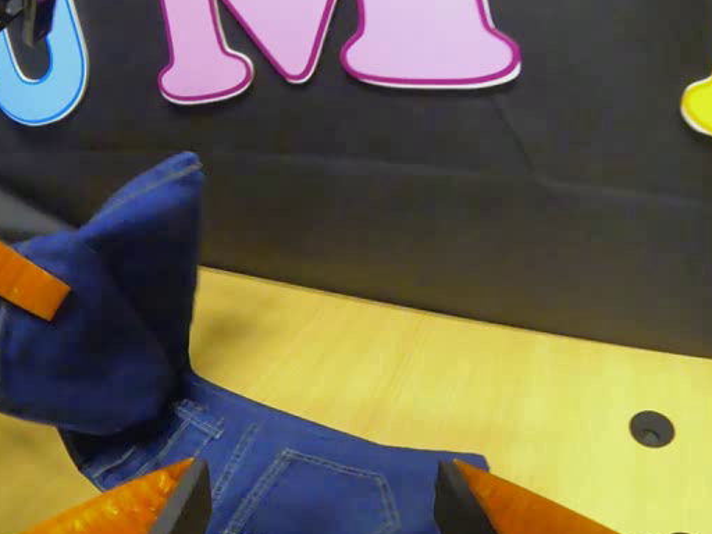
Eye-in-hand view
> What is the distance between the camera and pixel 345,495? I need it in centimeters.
around 32.3 centimetres
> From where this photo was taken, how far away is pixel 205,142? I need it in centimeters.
around 49.8 centimetres
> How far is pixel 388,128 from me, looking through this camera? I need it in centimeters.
around 40.3 centimetres
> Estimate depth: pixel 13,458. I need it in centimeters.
around 35.5 centimetres
